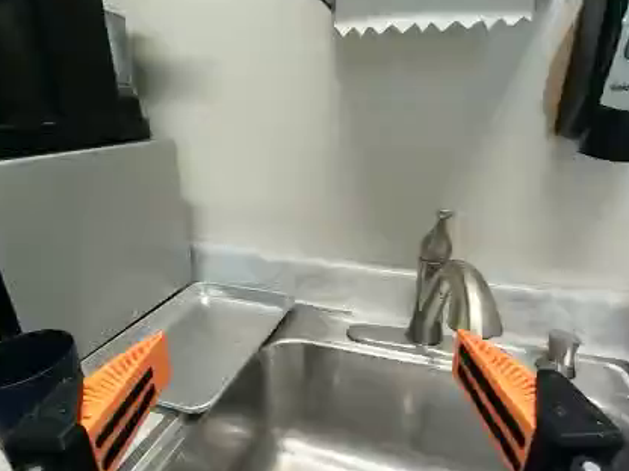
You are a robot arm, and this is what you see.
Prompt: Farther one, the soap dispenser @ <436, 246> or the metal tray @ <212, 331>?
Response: The metal tray

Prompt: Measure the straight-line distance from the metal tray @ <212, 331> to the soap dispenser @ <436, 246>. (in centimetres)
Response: 41.0 centimetres

